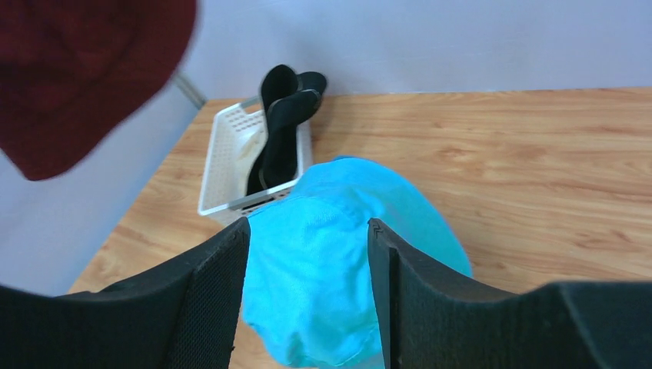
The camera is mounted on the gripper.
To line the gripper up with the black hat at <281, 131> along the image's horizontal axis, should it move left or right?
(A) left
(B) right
A
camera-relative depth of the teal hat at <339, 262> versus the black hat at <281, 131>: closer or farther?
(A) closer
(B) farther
A
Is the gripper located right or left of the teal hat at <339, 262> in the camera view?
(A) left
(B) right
A
